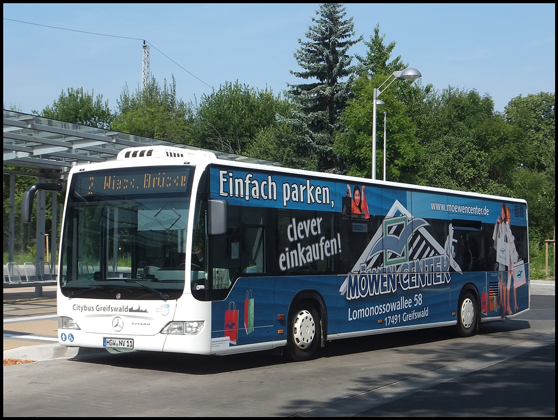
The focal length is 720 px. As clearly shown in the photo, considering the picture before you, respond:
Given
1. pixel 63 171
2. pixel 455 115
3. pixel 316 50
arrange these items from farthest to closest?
pixel 455 115 → pixel 316 50 → pixel 63 171

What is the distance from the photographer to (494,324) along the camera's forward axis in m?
19.1

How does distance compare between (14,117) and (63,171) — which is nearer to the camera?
(14,117)

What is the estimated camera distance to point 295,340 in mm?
11219

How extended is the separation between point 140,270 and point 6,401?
2633mm

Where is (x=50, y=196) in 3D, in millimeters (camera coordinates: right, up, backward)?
(-7510, 444, -23844)

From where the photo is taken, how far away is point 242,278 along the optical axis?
10.2 m

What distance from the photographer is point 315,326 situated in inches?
459

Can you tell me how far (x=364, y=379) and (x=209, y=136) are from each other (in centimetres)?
5618

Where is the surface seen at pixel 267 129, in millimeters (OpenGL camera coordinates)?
(-1018, 6948, -62188)

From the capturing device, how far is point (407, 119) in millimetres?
33031

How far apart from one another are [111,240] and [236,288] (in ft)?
6.18

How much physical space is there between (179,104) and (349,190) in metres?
63.1

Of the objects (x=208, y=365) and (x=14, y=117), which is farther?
(x=14, y=117)

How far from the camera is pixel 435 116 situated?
62.3 metres

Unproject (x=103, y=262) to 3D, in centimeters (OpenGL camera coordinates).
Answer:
(-246, -73, -1018)

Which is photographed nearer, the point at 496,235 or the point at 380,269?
the point at 380,269

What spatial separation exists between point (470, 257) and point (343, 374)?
672 cm

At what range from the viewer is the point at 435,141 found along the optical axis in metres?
51.5

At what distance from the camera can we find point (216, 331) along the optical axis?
31.8 feet

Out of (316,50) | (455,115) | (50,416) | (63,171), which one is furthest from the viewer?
(455,115)

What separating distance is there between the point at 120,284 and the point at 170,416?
10.6 ft

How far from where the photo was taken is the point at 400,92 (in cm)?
4438
